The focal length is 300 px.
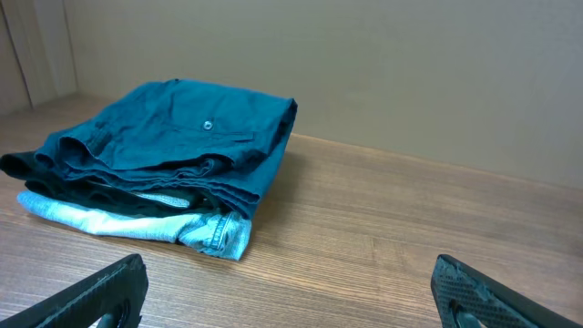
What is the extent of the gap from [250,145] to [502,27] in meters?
0.453

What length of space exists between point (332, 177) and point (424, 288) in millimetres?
219

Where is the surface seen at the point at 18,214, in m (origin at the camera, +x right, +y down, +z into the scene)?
(-0.297, 0.054, 0.318)

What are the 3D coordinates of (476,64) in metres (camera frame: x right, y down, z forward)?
(0.320, -0.173, 0.506)

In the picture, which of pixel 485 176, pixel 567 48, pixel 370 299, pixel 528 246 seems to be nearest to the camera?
pixel 370 299

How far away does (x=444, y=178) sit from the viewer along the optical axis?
1.789 ft

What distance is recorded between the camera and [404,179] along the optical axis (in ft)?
1.712

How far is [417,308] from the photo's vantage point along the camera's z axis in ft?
0.959

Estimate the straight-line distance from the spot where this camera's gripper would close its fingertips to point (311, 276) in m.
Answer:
0.228

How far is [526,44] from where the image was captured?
1.570 ft

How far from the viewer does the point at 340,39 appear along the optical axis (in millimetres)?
520

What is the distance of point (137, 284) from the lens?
0.090 metres

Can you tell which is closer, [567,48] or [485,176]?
[567,48]

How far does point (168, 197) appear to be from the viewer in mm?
308

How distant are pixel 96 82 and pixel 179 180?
500 mm

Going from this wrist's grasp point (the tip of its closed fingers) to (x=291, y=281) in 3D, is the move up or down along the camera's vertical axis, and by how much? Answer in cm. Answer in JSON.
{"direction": "down", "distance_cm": 8.5}

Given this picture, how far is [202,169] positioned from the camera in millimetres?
309

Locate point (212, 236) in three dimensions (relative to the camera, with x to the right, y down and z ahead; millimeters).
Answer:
(-77, 70, 289)

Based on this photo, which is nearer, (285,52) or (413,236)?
(413,236)

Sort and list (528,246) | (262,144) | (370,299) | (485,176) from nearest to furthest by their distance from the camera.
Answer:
1. (370,299)
2. (262,144)
3. (528,246)
4. (485,176)

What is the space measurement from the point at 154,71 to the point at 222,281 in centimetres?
49.3

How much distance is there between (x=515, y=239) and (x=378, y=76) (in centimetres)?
33.7

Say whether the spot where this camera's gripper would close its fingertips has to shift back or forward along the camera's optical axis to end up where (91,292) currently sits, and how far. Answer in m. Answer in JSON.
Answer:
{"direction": "back", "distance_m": 0.025}

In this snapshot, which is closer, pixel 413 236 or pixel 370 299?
pixel 370 299

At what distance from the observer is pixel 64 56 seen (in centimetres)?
59.8

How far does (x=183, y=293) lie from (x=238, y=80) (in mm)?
430

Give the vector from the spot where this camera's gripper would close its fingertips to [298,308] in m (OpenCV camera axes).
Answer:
(0.007, 0.100, 0.178)
